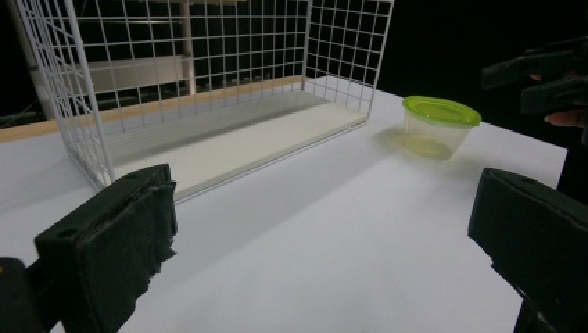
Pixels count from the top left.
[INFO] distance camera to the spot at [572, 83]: 26.7 centimetres
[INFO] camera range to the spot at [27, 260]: 22.1 centimetres
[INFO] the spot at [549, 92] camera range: 27.0 centimetres
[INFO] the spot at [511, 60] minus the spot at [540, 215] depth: 27.1 centimetres
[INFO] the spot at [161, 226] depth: 8.1 centimetres
